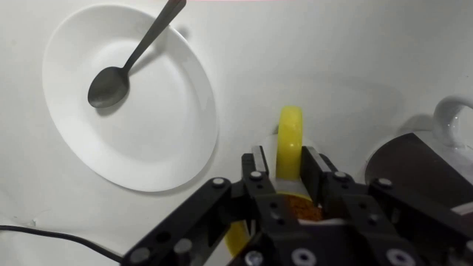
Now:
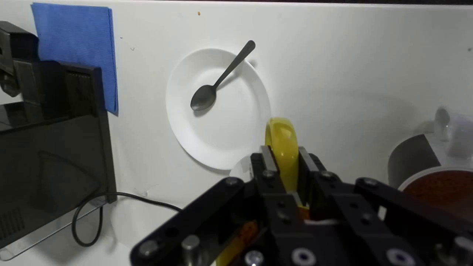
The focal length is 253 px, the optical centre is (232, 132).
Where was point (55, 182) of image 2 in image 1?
out of view
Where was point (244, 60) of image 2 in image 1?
[170, 27]
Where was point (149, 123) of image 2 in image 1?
[24, 125]
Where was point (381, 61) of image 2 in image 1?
[367, 34]
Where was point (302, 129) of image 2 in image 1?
[259, 129]
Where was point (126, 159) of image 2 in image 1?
out of view
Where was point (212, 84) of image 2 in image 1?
[120, 65]
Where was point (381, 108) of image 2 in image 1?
[362, 99]
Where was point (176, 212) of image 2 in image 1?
[86, 245]
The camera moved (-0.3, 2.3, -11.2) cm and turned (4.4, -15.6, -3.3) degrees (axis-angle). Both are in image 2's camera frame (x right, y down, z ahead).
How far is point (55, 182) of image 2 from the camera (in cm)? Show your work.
Match in image 1: out of view, so can't triangulate
Depth by eye ≈ 46.6 cm
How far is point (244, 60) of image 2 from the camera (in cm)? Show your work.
Match in image 1: (170, 27)
Lens distortion: small
Without the rotation = (170, 27) rotated by (-4.4, 15.6, 3.3) degrees = (246, 50)
Parallax in y = 50 - 60 = -10 px
Pixels from centre = 50 - 132 = -82 px
Depth = (focal length * move down - pixels from centre * move ahead) / parallax = (253 * 2.3 - (-82) * (-11.2)) / (-10) = (581.9 - 918.4) / (-10) = -336.5 / (-10) = 33.6 cm
